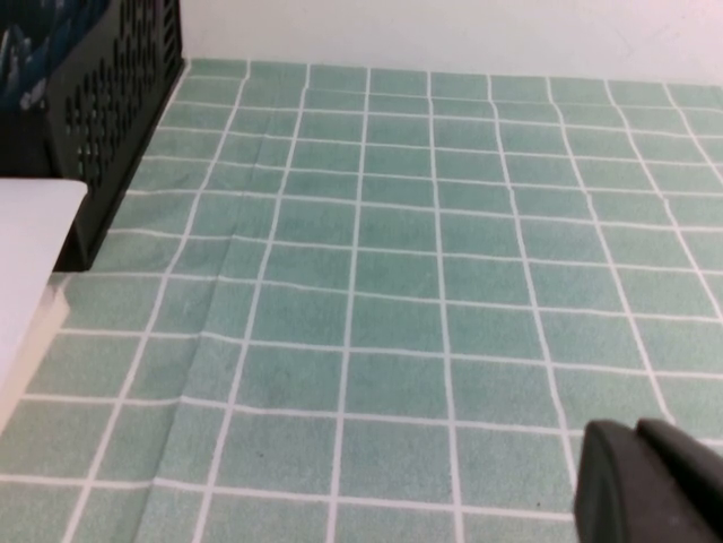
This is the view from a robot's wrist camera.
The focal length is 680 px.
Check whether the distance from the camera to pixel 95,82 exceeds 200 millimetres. Yep.
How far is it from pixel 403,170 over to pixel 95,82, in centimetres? approx 18.9 centimetres
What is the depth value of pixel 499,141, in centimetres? Approximately 47.0 centimetres.
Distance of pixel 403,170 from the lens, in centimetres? 43.9 centimetres.
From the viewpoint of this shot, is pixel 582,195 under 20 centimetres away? Nope.
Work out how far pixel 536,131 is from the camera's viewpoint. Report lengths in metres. Somewhere near 0.482 metres.
